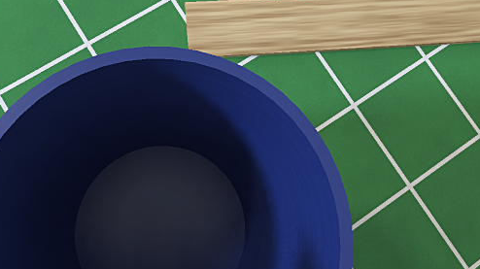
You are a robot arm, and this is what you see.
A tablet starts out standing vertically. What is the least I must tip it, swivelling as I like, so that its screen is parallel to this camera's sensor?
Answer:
78°
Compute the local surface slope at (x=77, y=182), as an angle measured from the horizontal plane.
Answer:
85°
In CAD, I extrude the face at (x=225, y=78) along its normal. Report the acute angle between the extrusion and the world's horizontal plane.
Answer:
4°
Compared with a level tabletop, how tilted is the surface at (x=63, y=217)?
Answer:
85°
